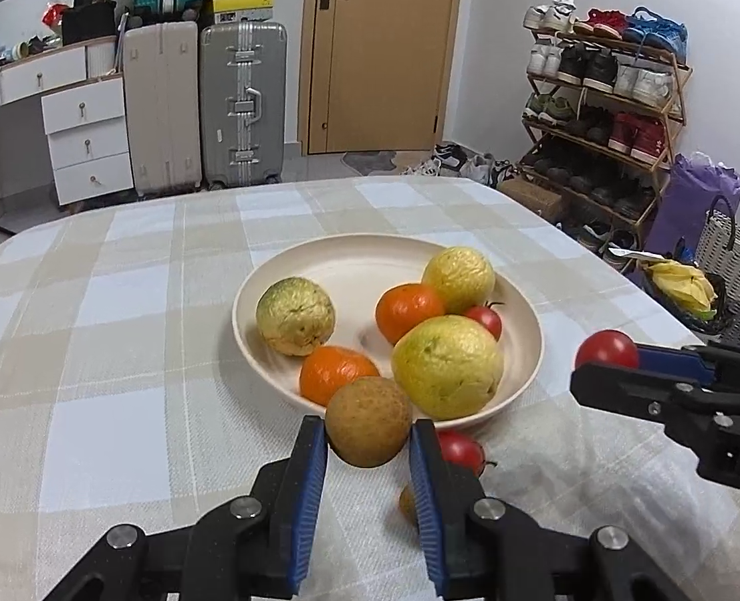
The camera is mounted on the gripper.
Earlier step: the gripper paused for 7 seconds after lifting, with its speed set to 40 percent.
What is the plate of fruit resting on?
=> A table with a checked cloth
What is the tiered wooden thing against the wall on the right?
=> It is a rack holding several rows of shoes.
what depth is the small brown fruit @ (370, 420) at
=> 12.5 centimetres
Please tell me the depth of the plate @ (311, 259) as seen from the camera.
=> 37.1 centimetres
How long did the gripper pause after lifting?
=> 7 seconds
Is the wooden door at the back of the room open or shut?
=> Shut
